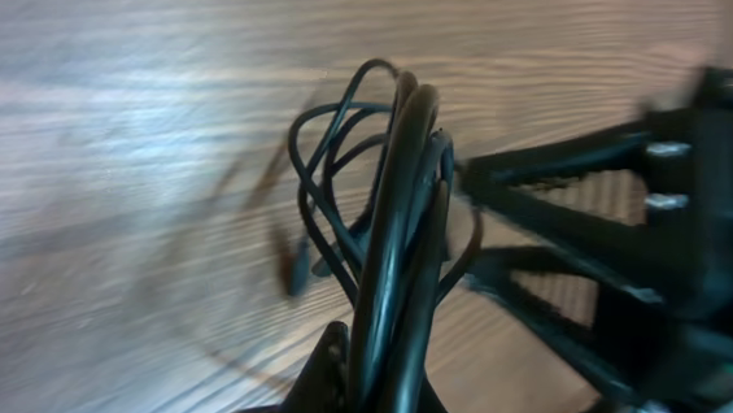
The distance between the lens and the point at 712,375 is 128 mm.
Judging by eye, the point at 109,316 is 217 mm from the camera.
The range from the camera to the point at 480,373 is 358 mm.
The depth of the point at 122,70 is 219 mm.
In this image, the depth of the point at 92,225 is roughly 213 mm.
